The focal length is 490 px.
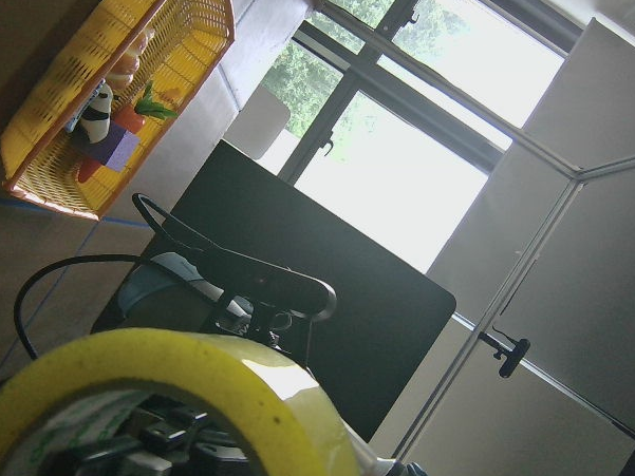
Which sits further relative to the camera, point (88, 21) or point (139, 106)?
point (139, 106)

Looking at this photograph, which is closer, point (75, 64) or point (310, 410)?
point (310, 410)

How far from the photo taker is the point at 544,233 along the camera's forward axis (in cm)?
140.2

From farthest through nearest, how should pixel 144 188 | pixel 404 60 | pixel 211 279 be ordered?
1. pixel 404 60
2. pixel 144 188
3. pixel 211 279

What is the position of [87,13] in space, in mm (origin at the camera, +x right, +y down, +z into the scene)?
(-273, -267, 580)

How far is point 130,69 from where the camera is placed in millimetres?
633

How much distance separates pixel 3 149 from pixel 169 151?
21.75 inches

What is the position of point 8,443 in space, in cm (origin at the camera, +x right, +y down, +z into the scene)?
(-9.1, 6.1, 14.5)

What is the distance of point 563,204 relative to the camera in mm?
1411

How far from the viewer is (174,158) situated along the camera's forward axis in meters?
1.153

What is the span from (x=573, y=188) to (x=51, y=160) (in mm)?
1321

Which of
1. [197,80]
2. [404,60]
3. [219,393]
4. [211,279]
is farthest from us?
[404,60]

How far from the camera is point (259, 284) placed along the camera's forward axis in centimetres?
32.9

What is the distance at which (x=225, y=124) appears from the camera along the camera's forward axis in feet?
4.447

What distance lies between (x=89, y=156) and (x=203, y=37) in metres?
0.282

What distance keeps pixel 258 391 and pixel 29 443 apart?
7.4 cm

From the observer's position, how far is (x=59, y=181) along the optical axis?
2.382 ft

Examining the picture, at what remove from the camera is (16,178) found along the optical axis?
21.01 inches

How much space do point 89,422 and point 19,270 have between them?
29.92 inches

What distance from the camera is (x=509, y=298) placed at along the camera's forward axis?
1390 mm

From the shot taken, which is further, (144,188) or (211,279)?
(144,188)

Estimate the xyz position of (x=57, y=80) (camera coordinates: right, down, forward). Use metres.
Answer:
(-0.295, -0.179, 0.557)

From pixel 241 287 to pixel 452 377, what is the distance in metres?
1.161
